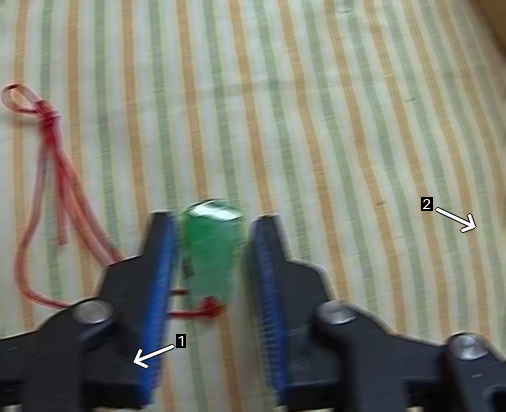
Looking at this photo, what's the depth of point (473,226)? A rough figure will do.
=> The camera is 0.15 m from point (473,226).
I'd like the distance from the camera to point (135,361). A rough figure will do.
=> Close to 0.07 m.
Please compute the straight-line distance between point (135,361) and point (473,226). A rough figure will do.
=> They're about 0.13 m apart.
